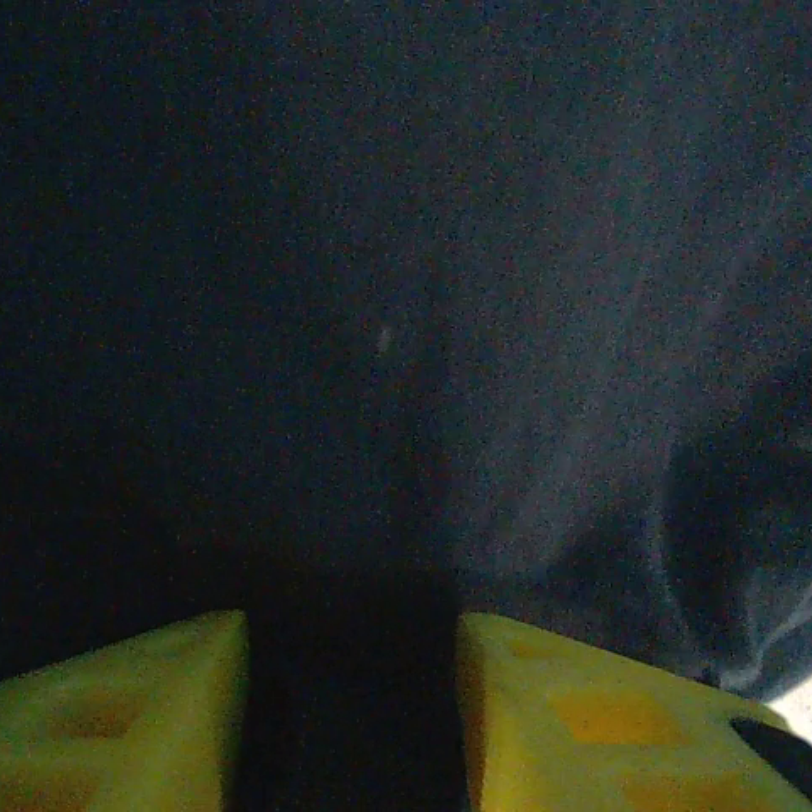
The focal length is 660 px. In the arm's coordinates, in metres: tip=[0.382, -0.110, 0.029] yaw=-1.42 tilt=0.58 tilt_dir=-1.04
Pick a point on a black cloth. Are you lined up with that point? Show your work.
Black cloth: at (220, 305)
Where the gripper would land: (323, 617)
Offset right in the picture ~ -0.012 m
Offset up in the picture ~ 0.047 m
Picture right, in the arm's axes = (cos(yaw), sin(yaw)) = (cos(-1.42), sin(-1.42)) = (0.150, -0.989)
Picture up, in the arm's axes = (-sin(yaw), cos(yaw)) = (0.989, 0.150)
Move = offset right * picture right + offset up * picture up = -0.012 * (0.150, -0.989) + 0.047 * (0.989, 0.150) = (0.045, 0.019) m
New position = tip + move = (0.382, -0.110) + (0.045, 0.019) = (0.427, -0.091) m
Distance to move = sqrt(0.045**2 + 0.019**2) = 0.049 m
Lined up (within 0.02 m)? 0.049 >= 0.02, so no
